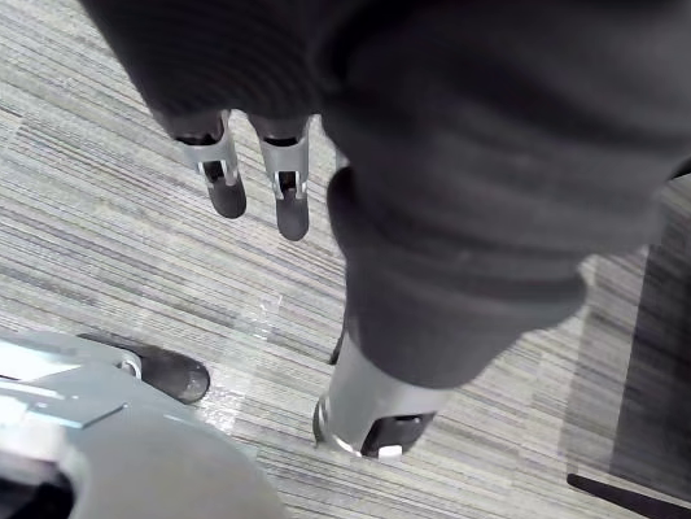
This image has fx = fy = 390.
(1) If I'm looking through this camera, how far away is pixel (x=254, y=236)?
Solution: Around 23.5 inches.
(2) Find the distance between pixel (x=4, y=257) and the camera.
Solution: About 18.9 inches from the camera.
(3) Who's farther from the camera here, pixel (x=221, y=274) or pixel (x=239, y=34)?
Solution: Pixel (x=221, y=274), it's more distant.
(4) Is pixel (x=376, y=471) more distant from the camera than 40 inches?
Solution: No.
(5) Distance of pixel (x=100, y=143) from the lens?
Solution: Approximately 21.1 inches.
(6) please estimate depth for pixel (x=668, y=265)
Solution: It's 37.4 inches away.
